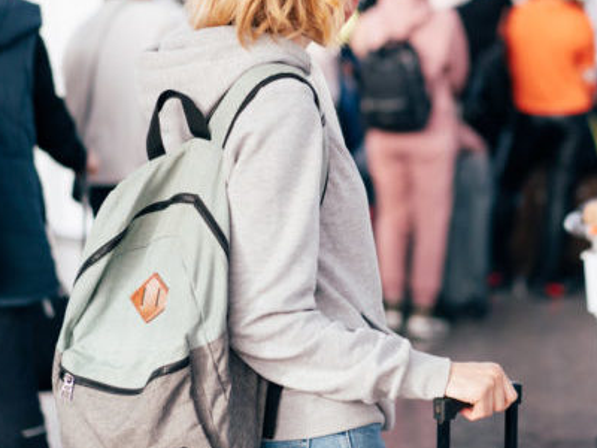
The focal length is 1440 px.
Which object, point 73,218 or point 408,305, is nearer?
point 408,305

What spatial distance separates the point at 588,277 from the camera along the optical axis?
3.64m

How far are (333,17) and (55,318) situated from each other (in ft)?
7.19

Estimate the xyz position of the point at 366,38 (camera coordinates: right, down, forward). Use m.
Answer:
(0.30, -0.81, 6.29)

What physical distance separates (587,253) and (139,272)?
213 cm

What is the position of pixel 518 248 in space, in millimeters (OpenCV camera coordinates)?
(1142, 129, 7453)

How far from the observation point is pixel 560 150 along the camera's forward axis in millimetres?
7179

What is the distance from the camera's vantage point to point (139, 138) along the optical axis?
16.2ft

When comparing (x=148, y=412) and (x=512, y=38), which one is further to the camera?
(x=512, y=38)

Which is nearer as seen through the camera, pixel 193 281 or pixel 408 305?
pixel 193 281

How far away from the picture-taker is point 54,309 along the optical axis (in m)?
3.83

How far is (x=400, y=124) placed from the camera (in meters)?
6.23

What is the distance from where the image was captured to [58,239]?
8951mm

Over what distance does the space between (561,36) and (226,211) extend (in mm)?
5487

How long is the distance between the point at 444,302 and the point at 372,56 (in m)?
1.37

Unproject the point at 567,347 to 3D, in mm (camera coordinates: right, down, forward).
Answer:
(1162, 532, 6199)

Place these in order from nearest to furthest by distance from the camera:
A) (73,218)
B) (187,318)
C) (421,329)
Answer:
(187,318) → (421,329) → (73,218)

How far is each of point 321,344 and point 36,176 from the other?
205 cm

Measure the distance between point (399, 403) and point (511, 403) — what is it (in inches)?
144

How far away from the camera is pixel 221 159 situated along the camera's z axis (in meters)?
1.69

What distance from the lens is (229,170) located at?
5.53 ft

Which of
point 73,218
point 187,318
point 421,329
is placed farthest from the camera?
point 73,218

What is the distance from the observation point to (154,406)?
1673 millimetres
